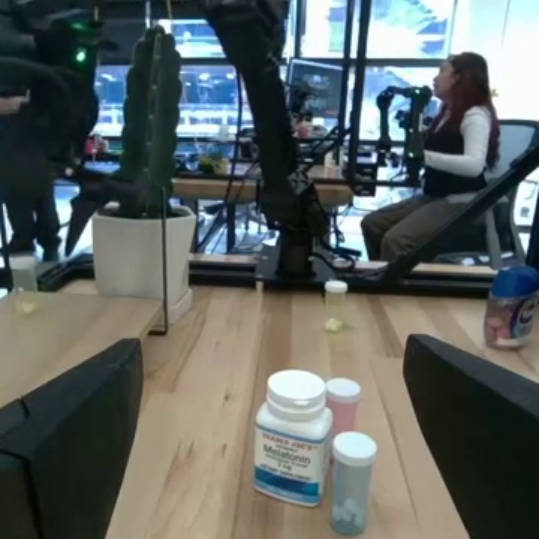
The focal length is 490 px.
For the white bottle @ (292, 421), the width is 1.9 in.
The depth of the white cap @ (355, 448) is 11.6 in.
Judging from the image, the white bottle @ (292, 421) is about 3.5 in long.
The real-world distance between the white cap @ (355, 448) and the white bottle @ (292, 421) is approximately 1.7 in.
